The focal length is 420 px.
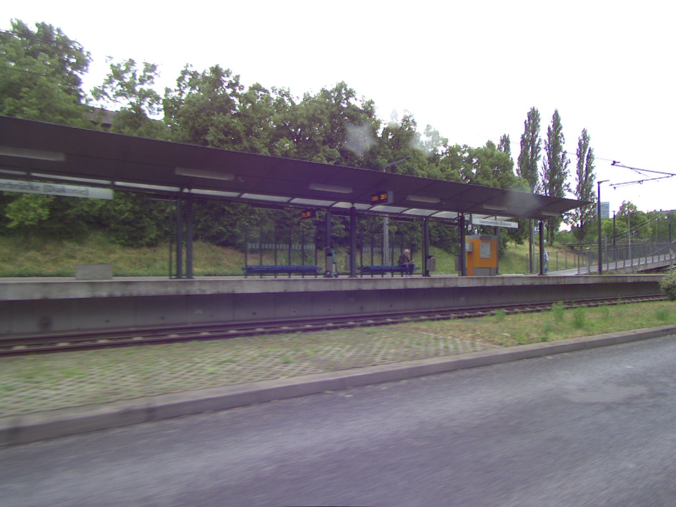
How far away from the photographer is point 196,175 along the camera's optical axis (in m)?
11.1

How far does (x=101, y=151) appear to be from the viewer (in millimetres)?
10031

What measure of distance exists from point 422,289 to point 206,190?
8182 mm

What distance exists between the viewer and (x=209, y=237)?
34126mm

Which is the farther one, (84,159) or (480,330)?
(84,159)

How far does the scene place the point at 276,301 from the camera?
11.8 metres

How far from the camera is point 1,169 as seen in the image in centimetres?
1068

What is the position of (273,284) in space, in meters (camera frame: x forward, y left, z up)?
(10.98, 1.72, -0.78)

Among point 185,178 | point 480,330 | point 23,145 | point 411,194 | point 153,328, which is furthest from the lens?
point 411,194

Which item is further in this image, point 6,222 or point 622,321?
point 6,222

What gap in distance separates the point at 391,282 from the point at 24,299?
950 cm

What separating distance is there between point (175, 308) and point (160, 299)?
0.41 m

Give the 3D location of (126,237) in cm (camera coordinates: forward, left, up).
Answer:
(3022, 1557, 114)

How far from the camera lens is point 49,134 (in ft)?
30.2

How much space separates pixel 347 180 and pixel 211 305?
5.99 metres

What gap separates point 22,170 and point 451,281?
42.8 feet

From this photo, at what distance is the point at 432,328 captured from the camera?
8.30 metres

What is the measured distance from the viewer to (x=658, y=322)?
9733mm

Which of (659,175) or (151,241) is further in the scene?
(151,241)

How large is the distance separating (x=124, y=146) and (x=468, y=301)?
41.5 ft

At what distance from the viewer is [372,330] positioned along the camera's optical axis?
8052 mm

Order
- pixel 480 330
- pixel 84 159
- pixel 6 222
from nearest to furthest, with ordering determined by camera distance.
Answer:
pixel 480 330
pixel 84 159
pixel 6 222

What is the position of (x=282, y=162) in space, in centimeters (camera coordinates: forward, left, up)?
(1196, 159, 251)
